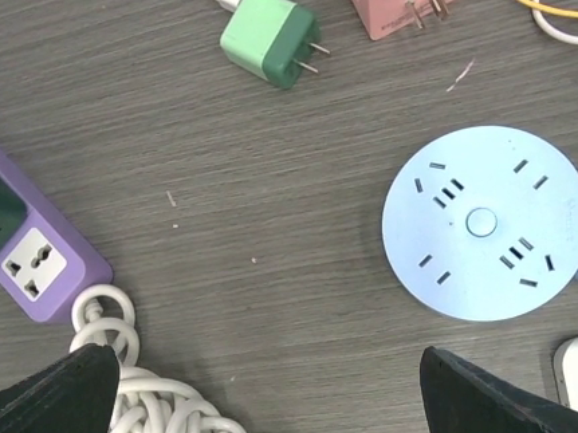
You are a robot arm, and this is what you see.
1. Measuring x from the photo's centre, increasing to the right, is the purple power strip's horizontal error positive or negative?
negative
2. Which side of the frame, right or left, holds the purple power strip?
left
